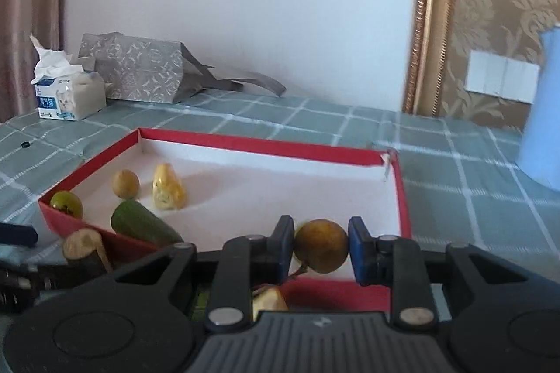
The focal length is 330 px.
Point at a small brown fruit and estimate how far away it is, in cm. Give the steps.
Pixel: (320, 240)
Edges: (297, 231), (345, 258)
Apparent span = √((345 − 297)² + (258 − 231)²) = 55 px
Physical span ≈ 2.2 cm
Depth = focal length × physical span / apparent span = 330 × 2.2 / 55 = 13.2 cm
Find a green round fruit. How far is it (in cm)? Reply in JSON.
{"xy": [65, 201], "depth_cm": 21.9}
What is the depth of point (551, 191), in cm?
37.2
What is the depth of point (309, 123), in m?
0.54
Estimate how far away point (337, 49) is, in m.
0.78
